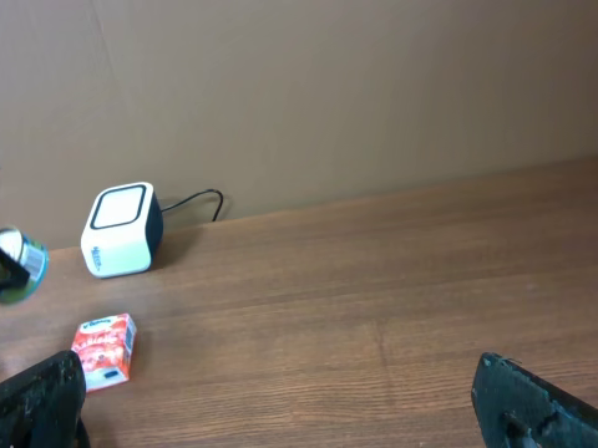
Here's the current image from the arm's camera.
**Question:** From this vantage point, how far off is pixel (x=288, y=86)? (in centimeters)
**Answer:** 57.1

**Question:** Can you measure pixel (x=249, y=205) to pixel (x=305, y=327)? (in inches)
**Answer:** 12.0

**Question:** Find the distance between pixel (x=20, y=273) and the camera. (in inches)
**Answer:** 14.0

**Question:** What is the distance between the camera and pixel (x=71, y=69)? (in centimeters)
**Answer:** 54.8

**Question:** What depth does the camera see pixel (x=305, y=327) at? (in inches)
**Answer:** 15.1

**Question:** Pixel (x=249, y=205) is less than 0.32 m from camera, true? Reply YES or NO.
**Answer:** NO.

